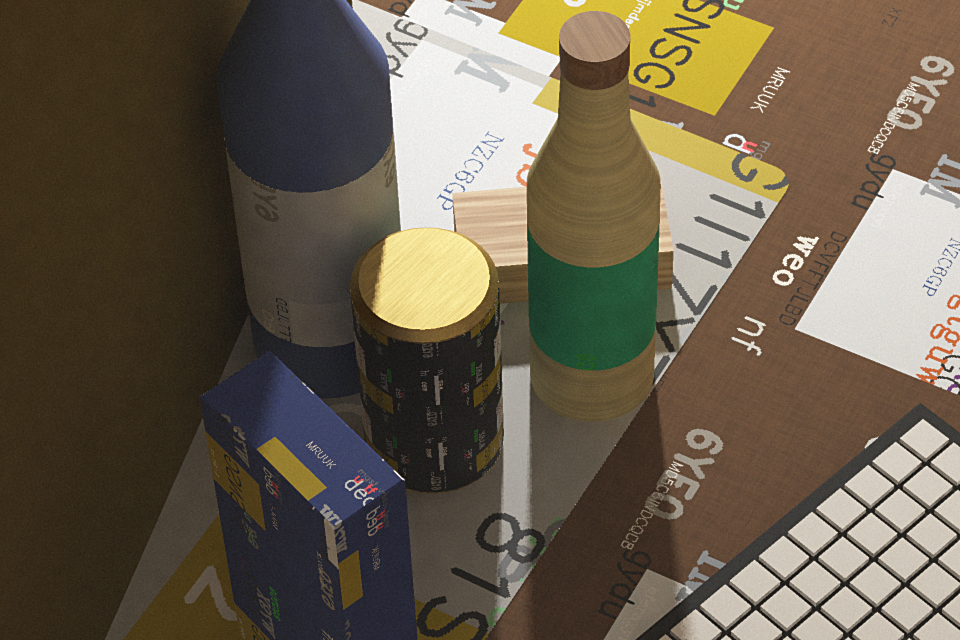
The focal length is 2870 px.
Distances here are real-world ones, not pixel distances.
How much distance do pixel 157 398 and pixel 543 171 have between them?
8.06 inches

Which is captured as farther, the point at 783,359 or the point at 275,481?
the point at 783,359

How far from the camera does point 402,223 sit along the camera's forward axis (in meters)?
1.45

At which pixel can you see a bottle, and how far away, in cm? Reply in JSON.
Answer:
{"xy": [593, 235], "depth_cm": 126.1}

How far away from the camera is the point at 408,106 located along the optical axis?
4.920 ft

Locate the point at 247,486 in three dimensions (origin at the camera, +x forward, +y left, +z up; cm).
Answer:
(117.3, 9.5, -6.8)

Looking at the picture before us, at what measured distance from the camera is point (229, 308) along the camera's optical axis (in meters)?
1.38

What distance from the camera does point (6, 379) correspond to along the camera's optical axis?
110.8cm

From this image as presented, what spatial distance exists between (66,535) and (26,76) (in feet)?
0.78

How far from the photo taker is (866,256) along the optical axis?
1.43 meters

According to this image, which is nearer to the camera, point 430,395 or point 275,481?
point 275,481

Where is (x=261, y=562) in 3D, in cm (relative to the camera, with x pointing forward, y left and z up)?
(121.4, 9.2, -10.3)

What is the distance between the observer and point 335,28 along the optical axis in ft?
4.01

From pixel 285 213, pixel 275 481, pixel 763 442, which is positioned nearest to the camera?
pixel 275 481

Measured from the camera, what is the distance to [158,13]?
119.1 centimetres

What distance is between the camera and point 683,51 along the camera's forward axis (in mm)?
1520

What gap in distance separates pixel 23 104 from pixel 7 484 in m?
0.16

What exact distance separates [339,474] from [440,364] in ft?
0.47
